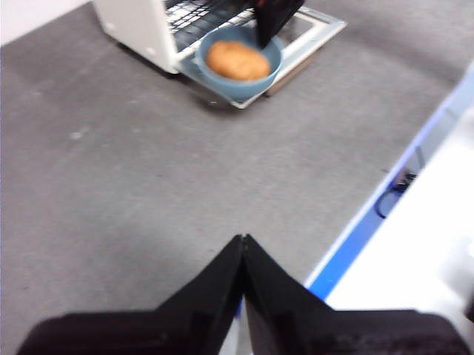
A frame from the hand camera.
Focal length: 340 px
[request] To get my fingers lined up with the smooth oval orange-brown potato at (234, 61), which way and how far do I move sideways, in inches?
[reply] Estimate: 0.5 in left.
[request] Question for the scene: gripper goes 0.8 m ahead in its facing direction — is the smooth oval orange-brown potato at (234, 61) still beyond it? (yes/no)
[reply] no
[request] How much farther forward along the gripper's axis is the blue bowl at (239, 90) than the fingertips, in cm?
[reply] 41.5 cm from the fingertips.
